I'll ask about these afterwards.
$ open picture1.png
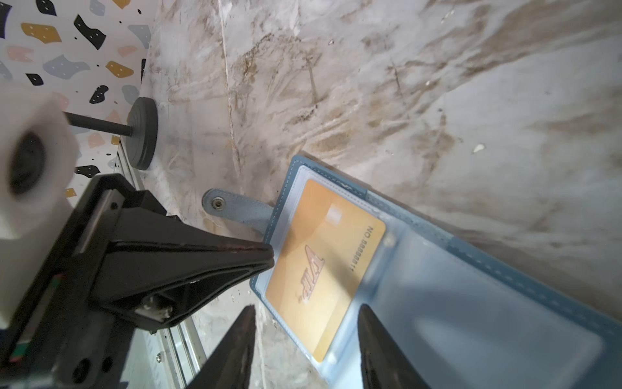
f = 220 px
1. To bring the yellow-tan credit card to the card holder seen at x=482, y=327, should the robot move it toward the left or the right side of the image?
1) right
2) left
1)
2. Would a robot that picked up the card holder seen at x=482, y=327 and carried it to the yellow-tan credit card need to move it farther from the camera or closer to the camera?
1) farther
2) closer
1)
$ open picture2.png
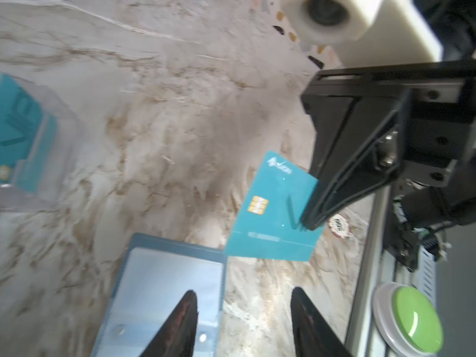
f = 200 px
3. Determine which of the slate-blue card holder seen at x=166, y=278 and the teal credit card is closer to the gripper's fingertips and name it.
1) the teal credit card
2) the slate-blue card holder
1)
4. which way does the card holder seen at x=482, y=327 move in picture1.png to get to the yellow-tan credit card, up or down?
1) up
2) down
1)
